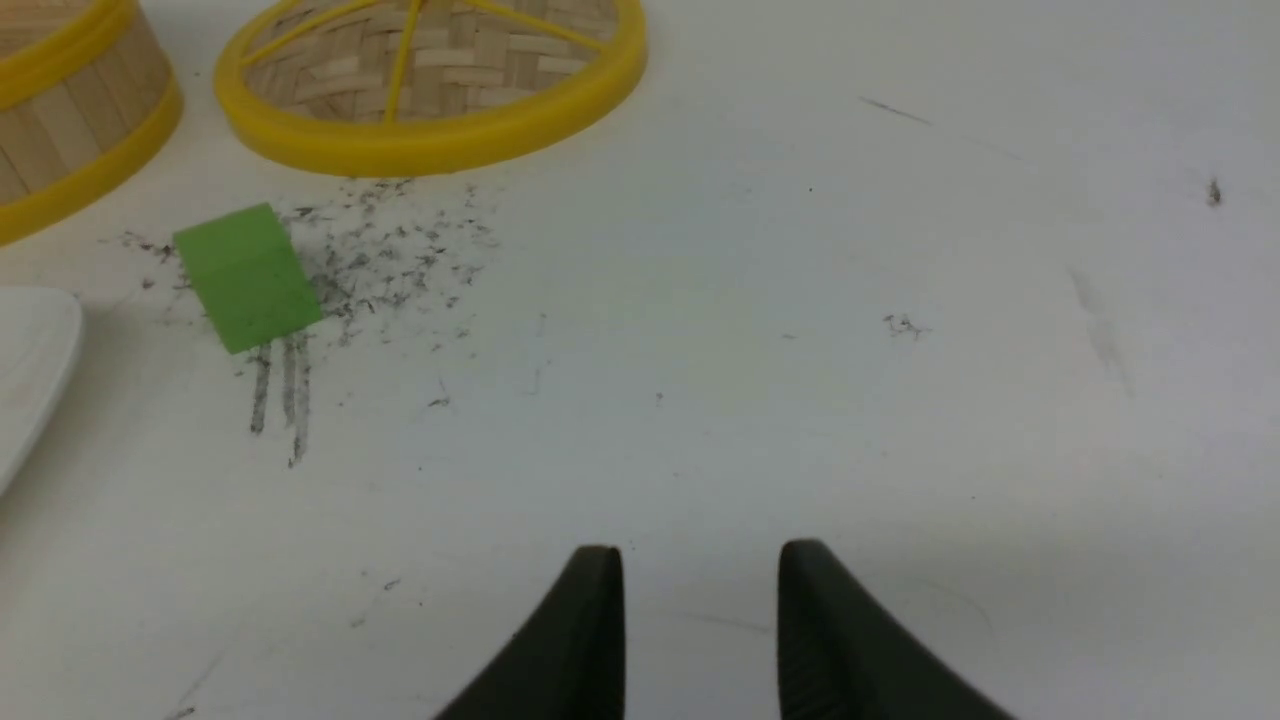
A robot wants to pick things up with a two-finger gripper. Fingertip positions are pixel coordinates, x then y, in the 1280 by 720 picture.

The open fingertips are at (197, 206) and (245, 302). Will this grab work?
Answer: No

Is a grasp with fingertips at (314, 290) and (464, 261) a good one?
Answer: No

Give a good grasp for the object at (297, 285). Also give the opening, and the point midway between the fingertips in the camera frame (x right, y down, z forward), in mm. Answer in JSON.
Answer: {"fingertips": [[179, 325], [333, 267]], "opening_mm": 56, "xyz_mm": [-148, -30, 336]}

